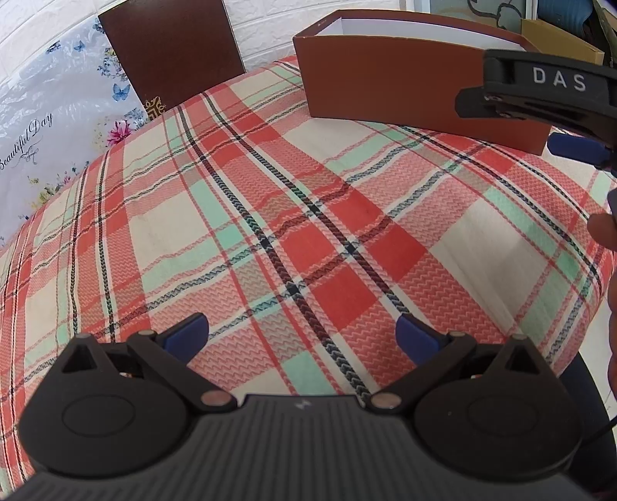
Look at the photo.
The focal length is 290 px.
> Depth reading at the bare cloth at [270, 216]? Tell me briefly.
Close to 23 centimetres.
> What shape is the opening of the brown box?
Roughly rectangular
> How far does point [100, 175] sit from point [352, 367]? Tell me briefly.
Roughly 42 centimetres.
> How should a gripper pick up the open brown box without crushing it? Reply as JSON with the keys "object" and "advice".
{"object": "open brown box", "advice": "Grip one wall gently near the rim, lift slowly and keep it level."}
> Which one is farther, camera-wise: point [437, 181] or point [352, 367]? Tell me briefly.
Point [437, 181] is further.
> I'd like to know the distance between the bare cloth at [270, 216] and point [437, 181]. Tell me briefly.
14 centimetres or so.
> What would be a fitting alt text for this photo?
A dark gripper reaches over a checked tablecloth with an open box near the far edge.
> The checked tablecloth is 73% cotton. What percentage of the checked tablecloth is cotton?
The checked tablecloth is 73% cotton.
